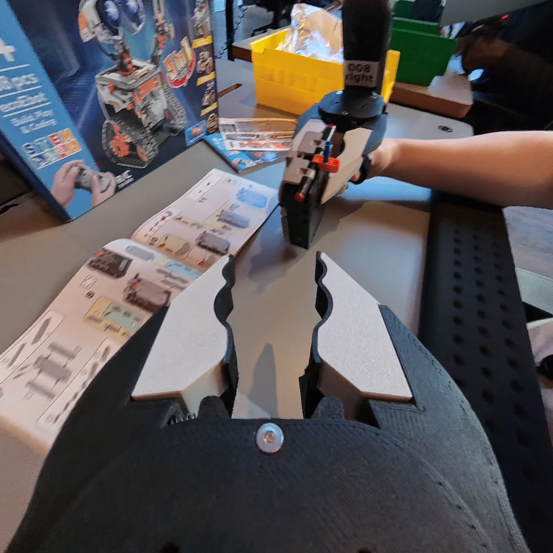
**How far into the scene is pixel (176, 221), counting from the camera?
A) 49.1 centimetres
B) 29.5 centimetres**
B

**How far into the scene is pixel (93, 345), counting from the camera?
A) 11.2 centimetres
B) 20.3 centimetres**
B

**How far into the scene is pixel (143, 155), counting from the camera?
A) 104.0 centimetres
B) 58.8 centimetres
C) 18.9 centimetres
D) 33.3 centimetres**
D

